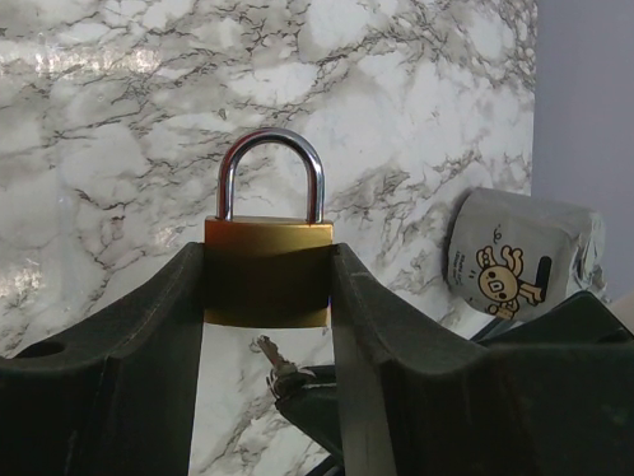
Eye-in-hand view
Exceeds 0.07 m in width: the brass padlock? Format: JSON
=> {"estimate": false}
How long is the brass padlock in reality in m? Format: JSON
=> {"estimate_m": 0.055}
